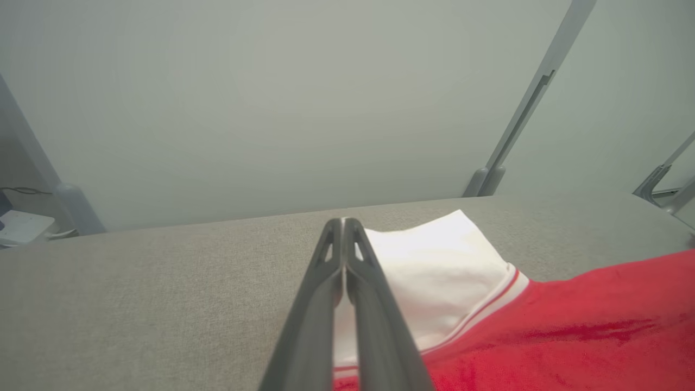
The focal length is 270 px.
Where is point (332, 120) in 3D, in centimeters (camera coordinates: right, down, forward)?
(-2.5, -15.5, 46.8)

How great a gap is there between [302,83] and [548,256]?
0.412m

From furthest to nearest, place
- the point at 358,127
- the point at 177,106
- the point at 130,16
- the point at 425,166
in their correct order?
1. the point at 425,166
2. the point at 358,127
3. the point at 177,106
4. the point at 130,16

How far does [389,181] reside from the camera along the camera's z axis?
595 millimetres

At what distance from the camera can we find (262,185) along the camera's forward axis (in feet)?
1.702

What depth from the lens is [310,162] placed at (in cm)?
51.2

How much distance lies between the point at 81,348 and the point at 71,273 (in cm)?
7.6

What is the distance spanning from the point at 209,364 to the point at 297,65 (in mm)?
392

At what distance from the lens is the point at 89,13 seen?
0.295 metres

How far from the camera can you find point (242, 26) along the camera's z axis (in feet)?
1.150

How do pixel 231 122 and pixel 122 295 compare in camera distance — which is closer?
pixel 122 295

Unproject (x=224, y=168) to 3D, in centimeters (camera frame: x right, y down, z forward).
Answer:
(-22.0, -7.2, 47.5)

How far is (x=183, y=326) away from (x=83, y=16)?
39.3 centimetres

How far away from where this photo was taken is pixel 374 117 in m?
0.483

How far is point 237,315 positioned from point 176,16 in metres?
0.376

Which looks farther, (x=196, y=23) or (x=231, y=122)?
(x=231, y=122)

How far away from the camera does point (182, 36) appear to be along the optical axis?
0.341 metres

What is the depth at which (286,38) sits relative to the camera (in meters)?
0.372

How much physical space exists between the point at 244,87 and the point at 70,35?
21.3cm

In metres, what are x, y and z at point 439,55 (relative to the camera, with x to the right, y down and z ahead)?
(0.155, -0.255, 0.436)

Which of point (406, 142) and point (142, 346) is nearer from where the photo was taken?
point (142, 346)

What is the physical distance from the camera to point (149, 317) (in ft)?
0.613

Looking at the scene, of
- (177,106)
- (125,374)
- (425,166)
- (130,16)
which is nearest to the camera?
(125,374)
